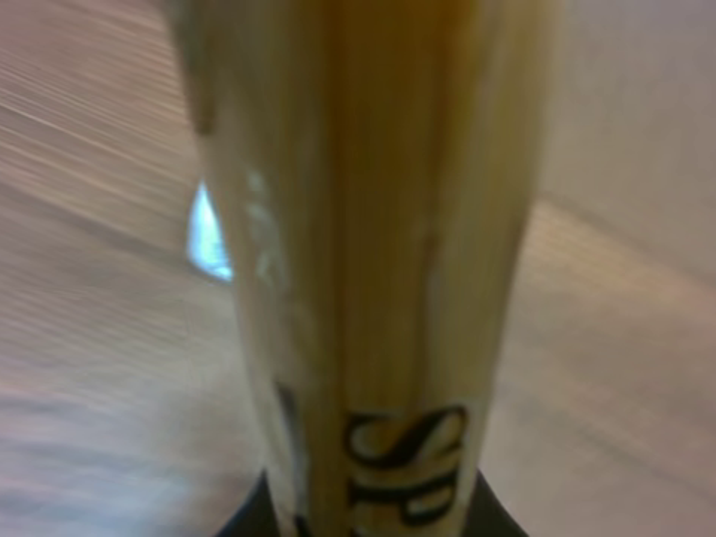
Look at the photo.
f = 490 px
From the viewpoint of this shot, is the spot at pixel (x=36, y=263) under 20 inches away?
yes
How far from the camera would you say the spot at pixel (x=616, y=424) is? Give it in inches. Just the number.
12.1
Give the 3D distance separating the spot at pixel (x=36, y=263) and the spot at pixel (x=586, y=504). Give it in inches. Just the number.
13.3
